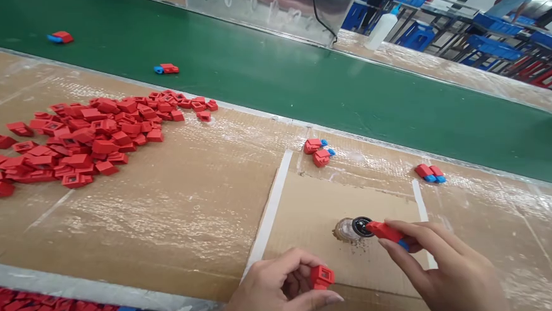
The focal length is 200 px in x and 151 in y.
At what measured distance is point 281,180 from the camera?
33.9cm

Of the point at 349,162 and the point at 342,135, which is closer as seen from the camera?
the point at 349,162

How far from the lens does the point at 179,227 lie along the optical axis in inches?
10.51

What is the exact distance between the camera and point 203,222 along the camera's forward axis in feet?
0.91

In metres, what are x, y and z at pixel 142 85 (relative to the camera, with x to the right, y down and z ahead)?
(-0.278, -0.192, 0.427)

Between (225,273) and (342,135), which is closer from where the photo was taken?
(225,273)

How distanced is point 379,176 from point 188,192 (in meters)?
0.35

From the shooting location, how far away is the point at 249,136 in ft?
1.30

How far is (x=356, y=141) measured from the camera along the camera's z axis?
0.45 metres

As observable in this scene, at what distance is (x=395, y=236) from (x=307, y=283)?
4.87 inches

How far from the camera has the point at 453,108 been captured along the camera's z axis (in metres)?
0.69

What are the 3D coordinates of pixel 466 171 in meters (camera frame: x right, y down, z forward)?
(0.468, 0.051, 0.478)

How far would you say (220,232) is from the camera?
0.890 ft

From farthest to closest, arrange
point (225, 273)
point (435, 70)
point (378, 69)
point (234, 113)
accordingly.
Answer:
1. point (435, 70)
2. point (378, 69)
3. point (234, 113)
4. point (225, 273)

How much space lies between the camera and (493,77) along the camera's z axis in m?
1.07

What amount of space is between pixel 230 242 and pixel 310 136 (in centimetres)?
29.6

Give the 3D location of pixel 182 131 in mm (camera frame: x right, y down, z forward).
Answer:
(-171, -59, 375)

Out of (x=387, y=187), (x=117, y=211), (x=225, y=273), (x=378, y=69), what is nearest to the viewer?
(x=225, y=273)

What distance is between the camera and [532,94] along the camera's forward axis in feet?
3.34

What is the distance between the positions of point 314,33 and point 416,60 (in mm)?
557

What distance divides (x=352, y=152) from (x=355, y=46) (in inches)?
32.57

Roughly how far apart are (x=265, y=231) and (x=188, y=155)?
0.664 ft

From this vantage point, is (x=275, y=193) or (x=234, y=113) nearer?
(x=275, y=193)
